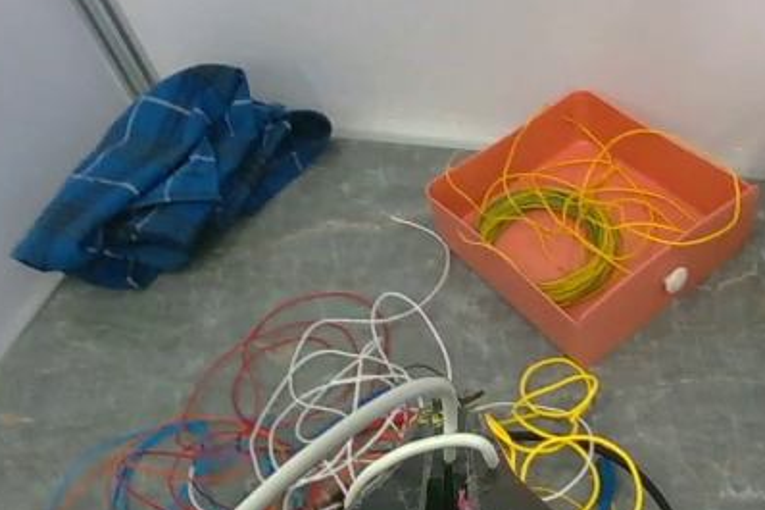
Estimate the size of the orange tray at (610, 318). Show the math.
Actual size ≈ 19.7 cm
Edges: (493, 288), (680, 143)
Size in the image = √((680 − 493)² + (288 − 143)²) = 237 px
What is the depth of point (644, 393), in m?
0.55
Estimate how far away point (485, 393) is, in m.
0.57
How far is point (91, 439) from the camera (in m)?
0.61
